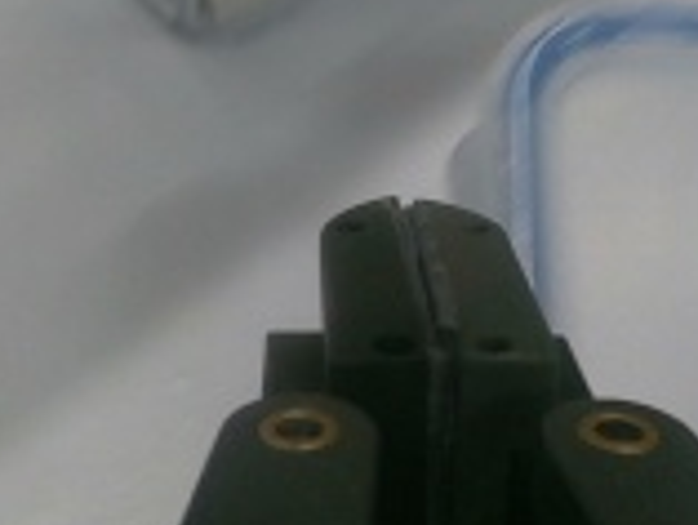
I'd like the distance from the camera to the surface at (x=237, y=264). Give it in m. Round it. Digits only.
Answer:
0.18
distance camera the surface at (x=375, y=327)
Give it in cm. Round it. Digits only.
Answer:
9
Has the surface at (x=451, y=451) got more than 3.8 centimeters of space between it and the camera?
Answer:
yes
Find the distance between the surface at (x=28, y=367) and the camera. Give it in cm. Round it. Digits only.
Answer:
17
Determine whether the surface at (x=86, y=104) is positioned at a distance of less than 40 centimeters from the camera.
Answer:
yes
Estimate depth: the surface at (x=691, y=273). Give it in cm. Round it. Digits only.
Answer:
18
